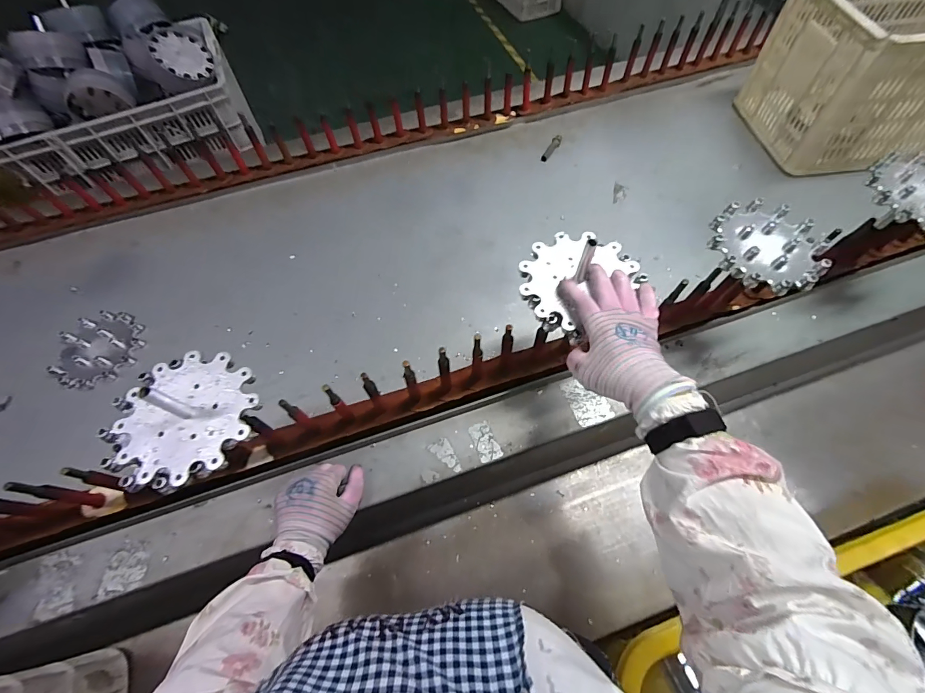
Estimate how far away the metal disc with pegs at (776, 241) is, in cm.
54.9
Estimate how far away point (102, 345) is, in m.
0.717
